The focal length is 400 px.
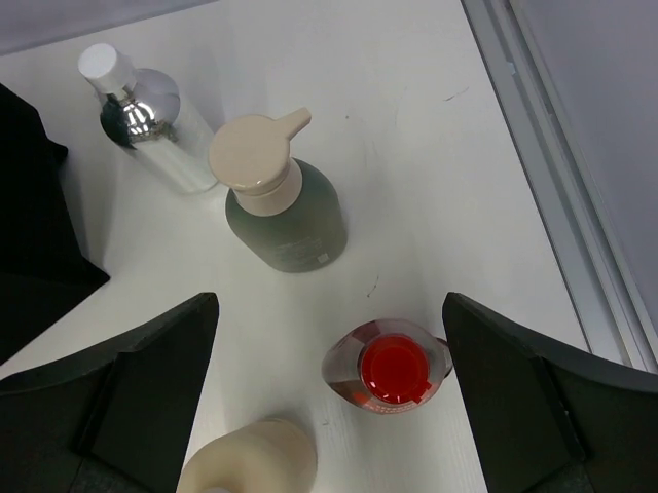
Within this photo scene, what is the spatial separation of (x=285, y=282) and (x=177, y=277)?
113 mm

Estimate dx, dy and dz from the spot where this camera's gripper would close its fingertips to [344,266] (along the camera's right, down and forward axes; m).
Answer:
(0.013, -0.004, 0.244)

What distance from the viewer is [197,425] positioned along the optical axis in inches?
14.44

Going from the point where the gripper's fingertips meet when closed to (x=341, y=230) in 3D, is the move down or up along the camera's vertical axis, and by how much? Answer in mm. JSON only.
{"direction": "up", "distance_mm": 38}

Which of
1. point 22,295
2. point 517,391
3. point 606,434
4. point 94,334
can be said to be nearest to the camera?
point 606,434

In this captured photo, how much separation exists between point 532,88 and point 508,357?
43.3cm

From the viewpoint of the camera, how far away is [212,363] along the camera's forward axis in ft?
1.25

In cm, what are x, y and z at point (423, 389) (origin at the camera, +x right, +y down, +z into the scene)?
(3.9, 6.0, 17.4)

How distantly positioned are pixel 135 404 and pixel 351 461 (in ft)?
0.98

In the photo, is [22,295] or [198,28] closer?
[22,295]

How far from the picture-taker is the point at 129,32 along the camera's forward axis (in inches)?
20.12

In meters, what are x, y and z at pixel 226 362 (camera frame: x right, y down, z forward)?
(-0.101, 0.105, 0.380)

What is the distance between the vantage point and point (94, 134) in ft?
1.55

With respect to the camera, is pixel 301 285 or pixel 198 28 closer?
pixel 301 285

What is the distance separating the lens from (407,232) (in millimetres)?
396

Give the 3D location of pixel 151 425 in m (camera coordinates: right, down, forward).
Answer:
(-0.045, 0.043, 0.099)

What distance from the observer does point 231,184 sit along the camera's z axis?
22.6 cm

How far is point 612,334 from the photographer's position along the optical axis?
35.3 cm

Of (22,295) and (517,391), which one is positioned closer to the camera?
(517,391)

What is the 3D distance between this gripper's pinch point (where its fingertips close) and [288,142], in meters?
0.12

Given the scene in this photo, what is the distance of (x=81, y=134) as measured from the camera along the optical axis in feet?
1.55

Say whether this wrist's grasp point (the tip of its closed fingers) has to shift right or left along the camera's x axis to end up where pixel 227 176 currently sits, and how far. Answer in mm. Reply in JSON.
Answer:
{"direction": "left", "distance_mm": 58}

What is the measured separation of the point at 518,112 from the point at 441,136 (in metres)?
0.09

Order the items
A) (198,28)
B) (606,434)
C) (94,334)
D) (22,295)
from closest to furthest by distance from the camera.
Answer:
(606,434) → (22,295) → (94,334) → (198,28)

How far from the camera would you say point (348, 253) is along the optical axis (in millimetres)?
397

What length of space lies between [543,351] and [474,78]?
42.0 centimetres

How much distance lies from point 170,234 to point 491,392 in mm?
387
